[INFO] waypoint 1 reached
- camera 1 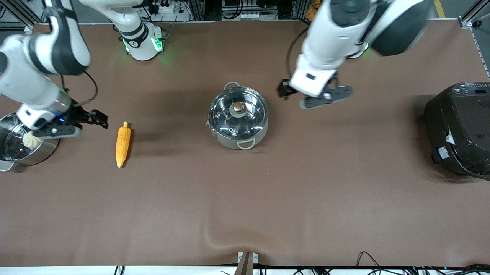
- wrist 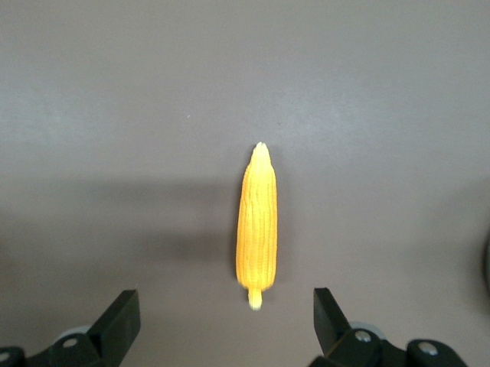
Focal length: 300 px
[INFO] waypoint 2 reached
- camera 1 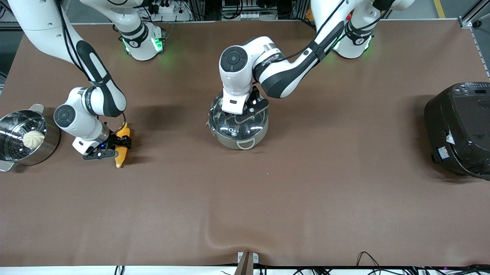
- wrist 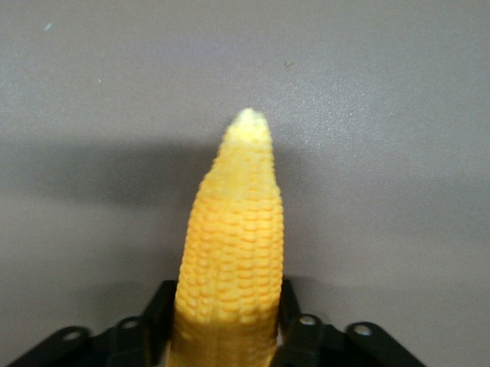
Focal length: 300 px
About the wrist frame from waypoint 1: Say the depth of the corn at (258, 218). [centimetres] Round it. ~34 centimetres
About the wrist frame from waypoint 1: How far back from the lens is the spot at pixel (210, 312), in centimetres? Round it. ~40 centimetres
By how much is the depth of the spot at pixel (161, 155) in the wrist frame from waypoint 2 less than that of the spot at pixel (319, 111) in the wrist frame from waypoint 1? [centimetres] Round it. 22 centimetres
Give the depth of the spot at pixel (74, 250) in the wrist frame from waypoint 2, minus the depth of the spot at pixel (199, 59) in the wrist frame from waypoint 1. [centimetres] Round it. -21 centimetres
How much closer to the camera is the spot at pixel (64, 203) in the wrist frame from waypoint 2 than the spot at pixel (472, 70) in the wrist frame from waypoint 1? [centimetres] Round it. 21 centimetres
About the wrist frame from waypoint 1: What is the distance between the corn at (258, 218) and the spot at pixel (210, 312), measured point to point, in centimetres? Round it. ~16 centimetres
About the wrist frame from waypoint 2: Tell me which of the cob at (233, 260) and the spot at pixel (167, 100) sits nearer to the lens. the cob at (233, 260)
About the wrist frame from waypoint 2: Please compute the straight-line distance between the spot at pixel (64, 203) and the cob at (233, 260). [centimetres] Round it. ~10 centimetres
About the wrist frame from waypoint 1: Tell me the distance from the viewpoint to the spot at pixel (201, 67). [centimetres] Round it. ~37 centimetres
